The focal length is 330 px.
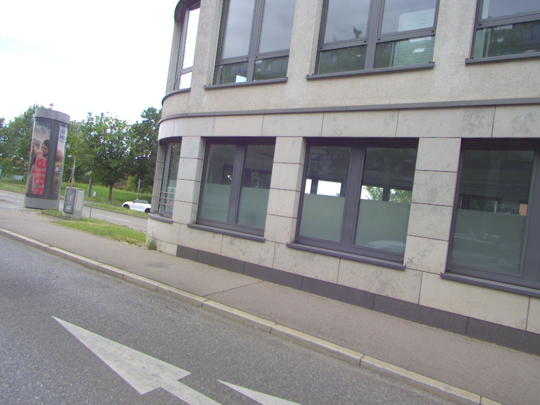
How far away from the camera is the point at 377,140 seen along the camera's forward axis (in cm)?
569

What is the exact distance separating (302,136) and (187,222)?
3.36 metres

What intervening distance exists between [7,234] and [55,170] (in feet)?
33.2

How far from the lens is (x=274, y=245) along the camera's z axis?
6.49 metres

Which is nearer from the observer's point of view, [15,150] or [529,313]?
[529,313]

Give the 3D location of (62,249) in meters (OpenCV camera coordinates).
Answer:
(-4.40, 0.97, 7.29)

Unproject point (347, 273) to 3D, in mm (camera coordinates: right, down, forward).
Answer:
(1333, 1166, 5632)

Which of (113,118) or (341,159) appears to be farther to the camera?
(113,118)

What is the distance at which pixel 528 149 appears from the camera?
15.0 ft

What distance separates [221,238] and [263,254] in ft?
3.77

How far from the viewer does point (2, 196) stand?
91.3 feet

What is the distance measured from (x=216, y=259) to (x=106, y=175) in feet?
129

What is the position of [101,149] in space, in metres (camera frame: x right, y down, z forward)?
(-19.50, -5.95, 39.79)

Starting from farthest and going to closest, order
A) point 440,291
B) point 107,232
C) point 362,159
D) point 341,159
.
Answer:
point 107,232 > point 341,159 > point 362,159 > point 440,291

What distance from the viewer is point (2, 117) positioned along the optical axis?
53.4 m

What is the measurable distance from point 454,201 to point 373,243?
4.69 feet

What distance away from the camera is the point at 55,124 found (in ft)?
56.2

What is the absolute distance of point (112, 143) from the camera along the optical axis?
42.3 metres

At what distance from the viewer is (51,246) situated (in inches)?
300

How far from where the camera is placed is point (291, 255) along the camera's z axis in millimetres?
6262

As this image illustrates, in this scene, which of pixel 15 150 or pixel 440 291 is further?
pixel 15 150

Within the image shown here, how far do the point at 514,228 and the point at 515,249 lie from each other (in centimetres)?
29

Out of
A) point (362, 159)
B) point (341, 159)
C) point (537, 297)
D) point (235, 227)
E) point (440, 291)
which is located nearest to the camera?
point (537, 297)
